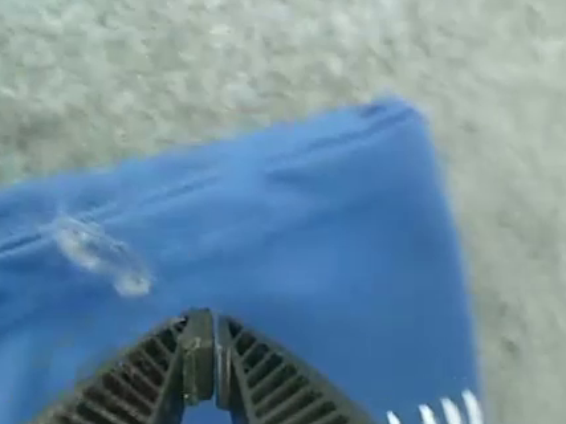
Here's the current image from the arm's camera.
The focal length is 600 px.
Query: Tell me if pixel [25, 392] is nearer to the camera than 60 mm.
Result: No
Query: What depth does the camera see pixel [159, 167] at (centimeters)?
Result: 14.7 cm
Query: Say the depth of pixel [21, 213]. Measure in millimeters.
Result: 136 mm
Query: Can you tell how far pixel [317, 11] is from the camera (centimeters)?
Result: 16.8 cm
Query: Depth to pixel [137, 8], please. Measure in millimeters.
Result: 157 mm
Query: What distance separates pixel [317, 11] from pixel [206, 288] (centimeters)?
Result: 8.3 cm
